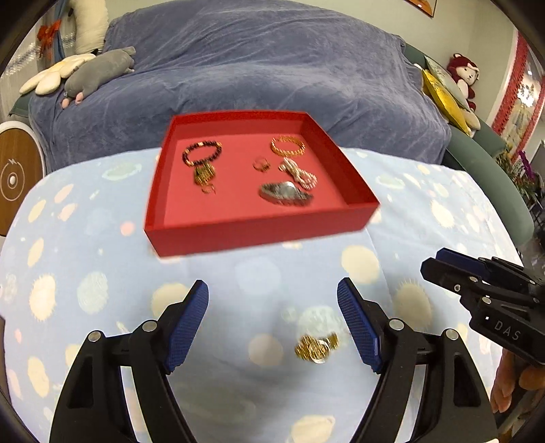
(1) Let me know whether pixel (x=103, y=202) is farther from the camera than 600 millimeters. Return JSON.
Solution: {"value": false}
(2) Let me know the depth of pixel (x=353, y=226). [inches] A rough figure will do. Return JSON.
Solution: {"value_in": 9}
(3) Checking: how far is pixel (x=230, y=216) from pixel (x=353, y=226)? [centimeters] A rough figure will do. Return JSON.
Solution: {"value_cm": 14}
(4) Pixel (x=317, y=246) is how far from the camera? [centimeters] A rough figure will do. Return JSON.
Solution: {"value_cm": 23}
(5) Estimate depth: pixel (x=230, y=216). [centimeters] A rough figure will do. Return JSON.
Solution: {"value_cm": 24}
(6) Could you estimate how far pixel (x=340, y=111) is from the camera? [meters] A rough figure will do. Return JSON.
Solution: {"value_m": 0.72}
